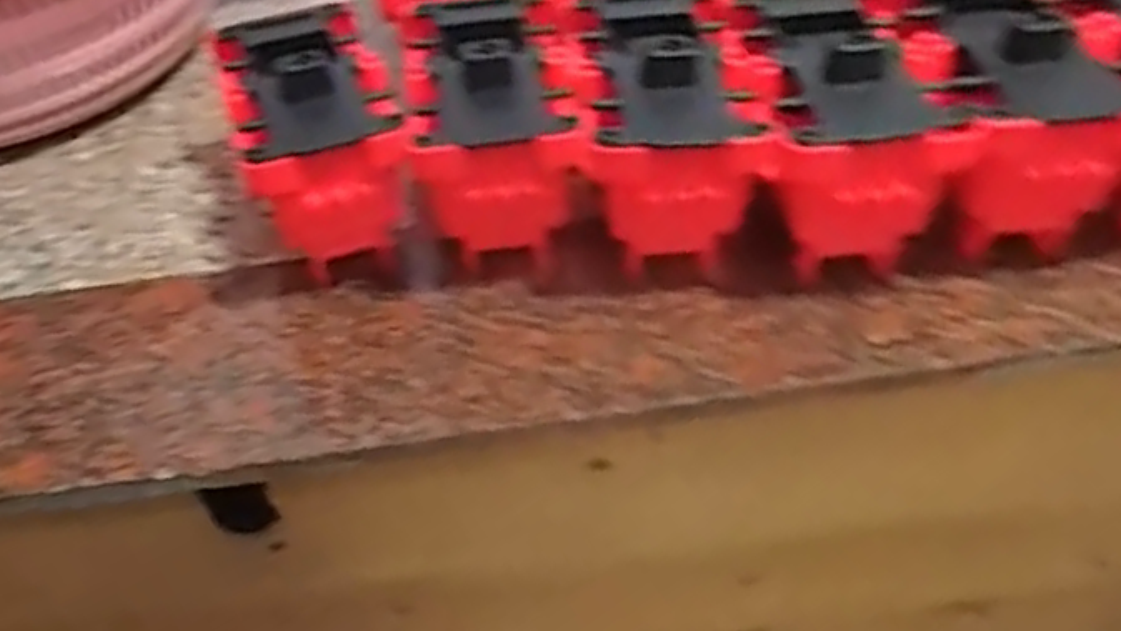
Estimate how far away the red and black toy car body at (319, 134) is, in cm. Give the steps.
Edge pixels: (267, 0), (322, 277)
Real size ≈ 14.7 cm
Apparent size = √((322 - 267)² + (277 - 0)²) = 282 px
Focal length ≈ 990 px
Depth = focal length × real size / apparent size = 990 × 14.7 / 282 = 51.6 cm
